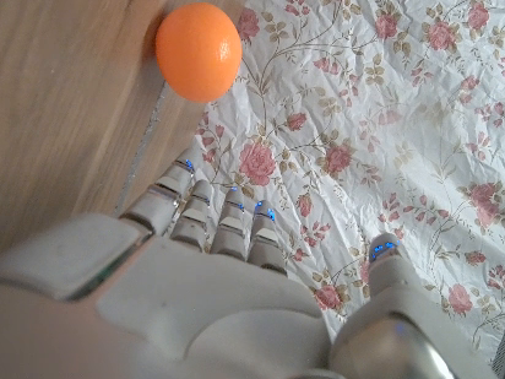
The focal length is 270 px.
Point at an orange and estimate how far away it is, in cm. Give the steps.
Pixel: (200, 49)
Edges: (161, 71), (238, 33)
Size in pixels = √((238 − 161)² + (71 − 33)²) = 86 px
Real size ≈ 7.1 cm
Distance from the camera = focal length × real size ÷ size in pixels = 270 × 7.1 ÷ 86 = 22.3 cm
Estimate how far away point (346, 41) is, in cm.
57.3
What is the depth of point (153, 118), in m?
0.30
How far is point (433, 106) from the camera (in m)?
0.59
